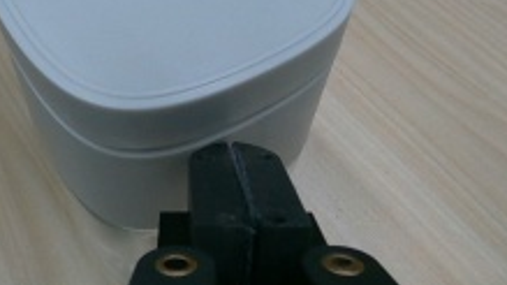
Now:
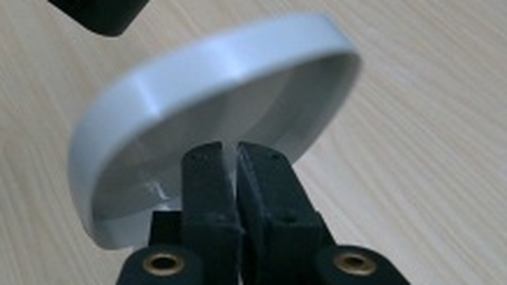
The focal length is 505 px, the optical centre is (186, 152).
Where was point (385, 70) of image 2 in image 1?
out of view
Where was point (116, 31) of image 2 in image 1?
moved
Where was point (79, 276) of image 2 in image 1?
[9, 96]
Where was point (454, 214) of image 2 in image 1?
[418, 20]
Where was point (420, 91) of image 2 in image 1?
out of view
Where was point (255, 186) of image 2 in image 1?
on the gripper
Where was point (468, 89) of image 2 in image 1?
out of view
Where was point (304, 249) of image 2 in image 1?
on the gripper
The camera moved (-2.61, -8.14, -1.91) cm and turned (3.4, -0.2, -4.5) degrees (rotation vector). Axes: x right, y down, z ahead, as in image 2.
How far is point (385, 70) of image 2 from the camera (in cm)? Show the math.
Match in image 1: out of view, so can't triangulate
Depth by eye ≈ 36.1 cm
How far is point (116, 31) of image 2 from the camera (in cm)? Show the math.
Match in image 1: it moved, so can't triangulate
Depth by eye ≈ 16.6 cm
